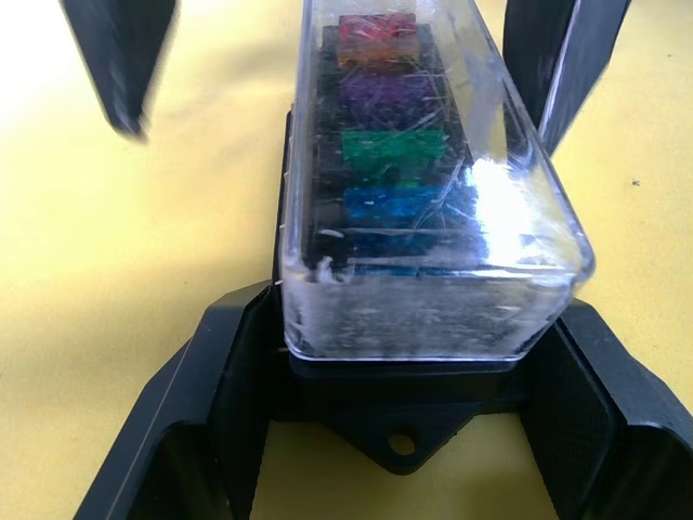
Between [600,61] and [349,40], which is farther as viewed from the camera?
[349,40]

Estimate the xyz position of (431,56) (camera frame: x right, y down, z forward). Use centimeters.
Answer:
(1.8, -4.4, 9.2)

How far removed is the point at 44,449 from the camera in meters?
0.085

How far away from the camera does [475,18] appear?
103 millimetres

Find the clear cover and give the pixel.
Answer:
(432, 163)

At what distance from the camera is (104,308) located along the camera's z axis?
0.105 m

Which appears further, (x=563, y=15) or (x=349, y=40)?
(x=349, y=40)

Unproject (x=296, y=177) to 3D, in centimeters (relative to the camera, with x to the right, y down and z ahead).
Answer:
(-0.8, -1.3, 7.0)

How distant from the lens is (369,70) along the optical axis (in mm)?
90

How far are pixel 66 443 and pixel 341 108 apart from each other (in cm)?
8.7

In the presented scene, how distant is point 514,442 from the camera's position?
8.4 cm

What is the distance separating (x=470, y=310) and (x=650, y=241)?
0.084 m

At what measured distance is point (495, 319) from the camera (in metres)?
0.062

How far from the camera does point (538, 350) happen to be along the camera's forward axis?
0.243 feet

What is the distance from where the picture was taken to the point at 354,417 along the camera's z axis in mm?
77

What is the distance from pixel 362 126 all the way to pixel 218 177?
0.068 meters

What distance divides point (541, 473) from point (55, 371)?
104 millimetres

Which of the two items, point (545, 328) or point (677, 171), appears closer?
point (545, 328)

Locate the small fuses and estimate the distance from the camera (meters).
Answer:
(392, 151), 0.073 meters
